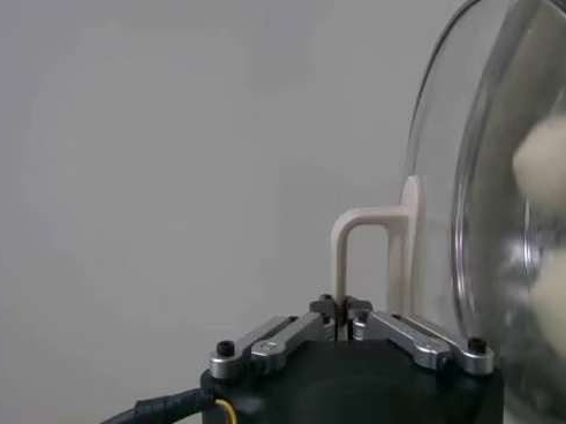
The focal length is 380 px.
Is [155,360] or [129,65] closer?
[129,65]

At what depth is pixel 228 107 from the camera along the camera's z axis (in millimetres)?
548

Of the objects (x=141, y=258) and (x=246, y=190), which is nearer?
(x=246, y=190)

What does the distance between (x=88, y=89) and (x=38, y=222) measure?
0.221 m

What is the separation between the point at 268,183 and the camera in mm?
556

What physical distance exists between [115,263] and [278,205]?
0.272m

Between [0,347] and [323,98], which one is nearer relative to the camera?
[323,98]

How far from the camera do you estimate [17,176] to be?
2.013ft

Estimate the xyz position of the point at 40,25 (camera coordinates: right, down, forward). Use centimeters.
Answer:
(-34.4, -26.5, 57.4)

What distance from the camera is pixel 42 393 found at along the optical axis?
0.672 m

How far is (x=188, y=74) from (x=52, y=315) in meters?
0.441

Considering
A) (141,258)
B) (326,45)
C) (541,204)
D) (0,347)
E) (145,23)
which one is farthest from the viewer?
(0,347)

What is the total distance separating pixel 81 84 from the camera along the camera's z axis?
0.578 metres

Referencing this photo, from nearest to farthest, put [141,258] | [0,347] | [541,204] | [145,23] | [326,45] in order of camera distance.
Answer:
[541,204]
[326,45]
[145,23]
[141,258]
[0,347]

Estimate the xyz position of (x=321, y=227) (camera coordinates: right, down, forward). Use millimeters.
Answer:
(57, 23, 554)

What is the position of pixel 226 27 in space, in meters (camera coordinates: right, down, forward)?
(-0.077, -0.255, 0.532)

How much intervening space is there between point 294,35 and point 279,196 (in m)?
0.223

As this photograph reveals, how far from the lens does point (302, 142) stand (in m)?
0.538

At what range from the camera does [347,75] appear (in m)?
0.514

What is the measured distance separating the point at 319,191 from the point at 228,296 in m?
0.215

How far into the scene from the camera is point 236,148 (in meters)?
0.555

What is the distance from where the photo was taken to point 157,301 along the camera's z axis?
0.613 m

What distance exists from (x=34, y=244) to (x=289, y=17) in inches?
20.38
